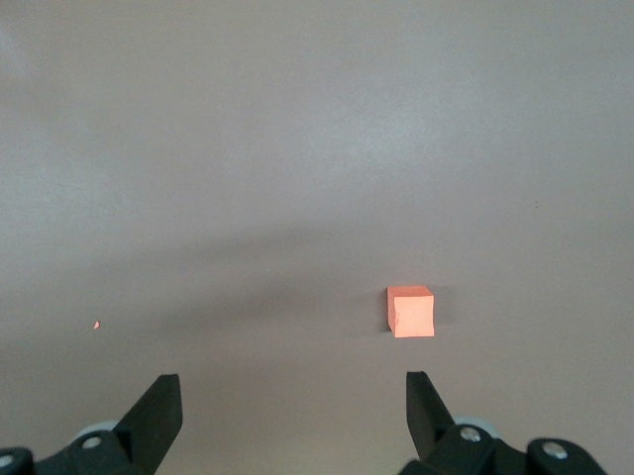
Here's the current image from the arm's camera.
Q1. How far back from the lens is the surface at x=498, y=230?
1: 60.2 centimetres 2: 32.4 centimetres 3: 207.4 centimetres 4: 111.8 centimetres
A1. 1

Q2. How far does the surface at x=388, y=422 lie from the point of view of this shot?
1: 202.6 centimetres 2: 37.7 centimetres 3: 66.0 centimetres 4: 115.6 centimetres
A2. 3

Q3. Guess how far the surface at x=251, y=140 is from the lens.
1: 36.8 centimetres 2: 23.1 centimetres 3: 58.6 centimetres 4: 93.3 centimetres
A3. 3

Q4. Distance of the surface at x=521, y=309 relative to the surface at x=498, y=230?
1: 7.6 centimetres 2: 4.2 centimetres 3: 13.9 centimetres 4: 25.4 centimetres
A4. 3

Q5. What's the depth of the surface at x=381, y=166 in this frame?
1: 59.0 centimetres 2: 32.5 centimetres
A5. 1

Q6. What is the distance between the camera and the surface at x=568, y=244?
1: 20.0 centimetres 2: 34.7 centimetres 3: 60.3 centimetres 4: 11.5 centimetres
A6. 3

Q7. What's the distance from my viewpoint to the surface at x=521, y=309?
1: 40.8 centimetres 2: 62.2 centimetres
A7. 2

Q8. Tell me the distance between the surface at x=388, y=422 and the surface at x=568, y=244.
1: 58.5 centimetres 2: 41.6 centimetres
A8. 2

